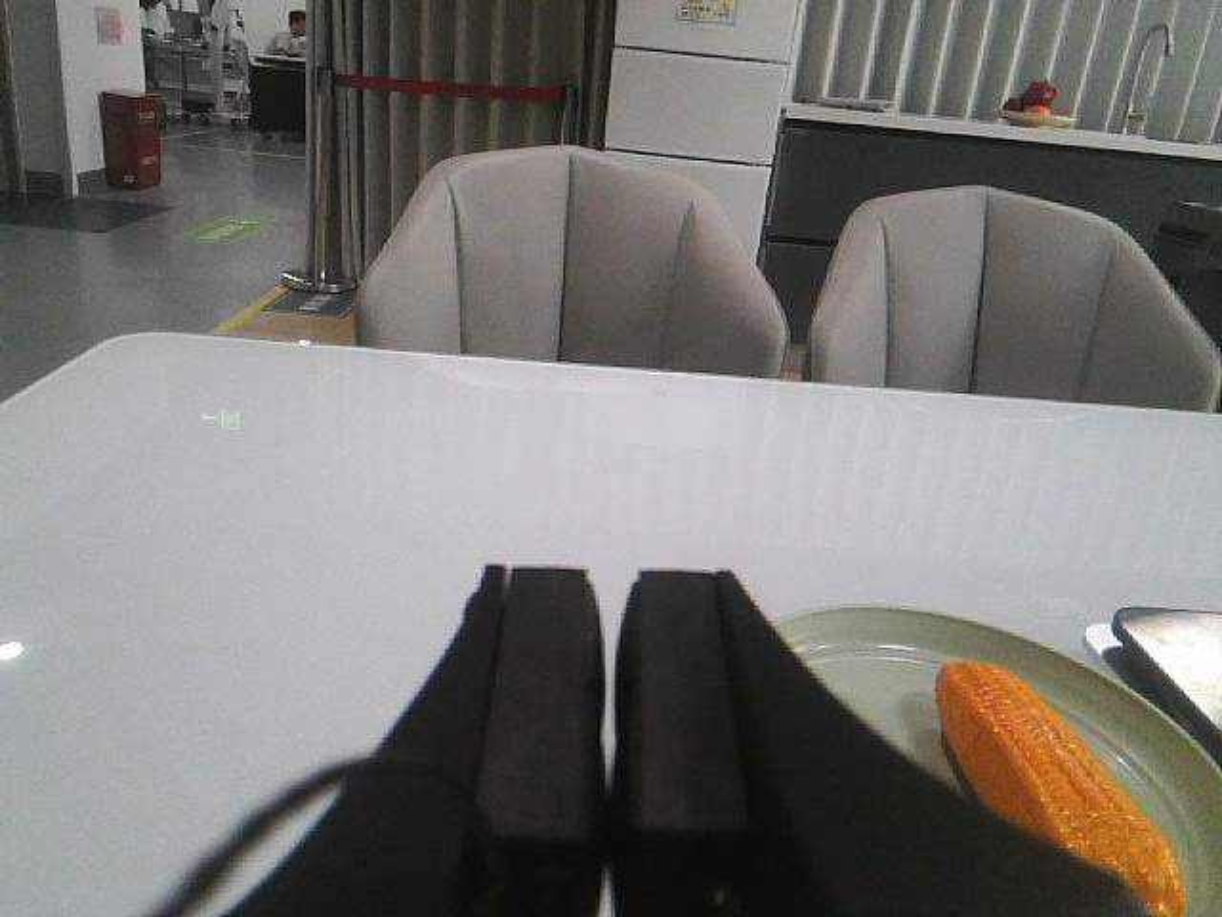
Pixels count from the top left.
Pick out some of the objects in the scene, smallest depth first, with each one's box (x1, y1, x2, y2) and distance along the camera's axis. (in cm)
green plate: [777, 608, 1222, 917]; 44.5 cm
beige chair: [357, 147, 789, 376]; 116.0 cm
beige chair: [806, 185, 1222, 411]; 120.5 cm

